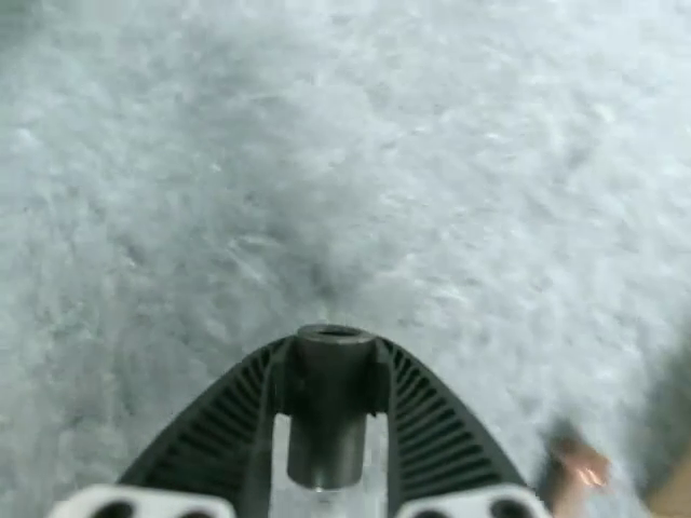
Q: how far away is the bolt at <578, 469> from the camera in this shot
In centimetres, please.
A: about 17.0 centimetres
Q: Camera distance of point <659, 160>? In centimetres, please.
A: about 23.1 centimetres
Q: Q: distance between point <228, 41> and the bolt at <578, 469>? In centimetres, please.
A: about 22.9 centimetres
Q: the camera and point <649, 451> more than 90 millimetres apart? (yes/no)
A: yes
